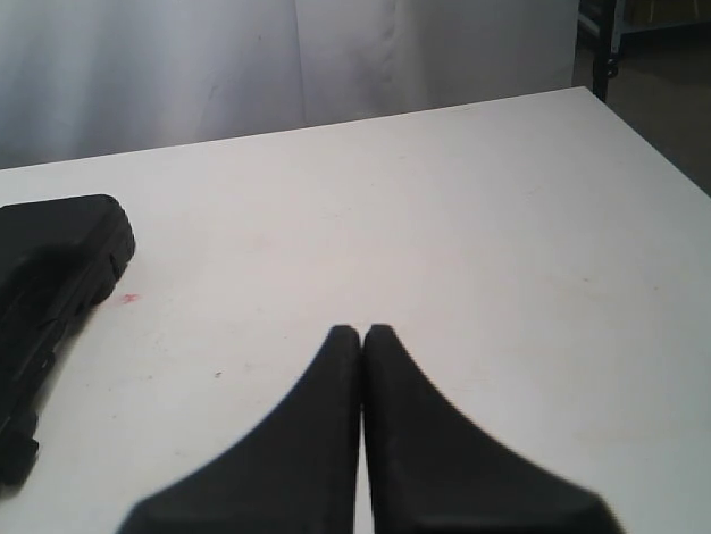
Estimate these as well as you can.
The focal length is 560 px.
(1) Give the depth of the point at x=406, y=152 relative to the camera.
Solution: approximately 587 millimeters
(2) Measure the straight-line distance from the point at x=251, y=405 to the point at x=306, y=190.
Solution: approximately 258 millimeters
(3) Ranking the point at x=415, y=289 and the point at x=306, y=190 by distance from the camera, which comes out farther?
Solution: the point at x=306, y=190
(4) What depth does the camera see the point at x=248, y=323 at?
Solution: approximately 407 millimeters
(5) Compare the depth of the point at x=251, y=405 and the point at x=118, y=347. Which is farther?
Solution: the point at x=118, y=347
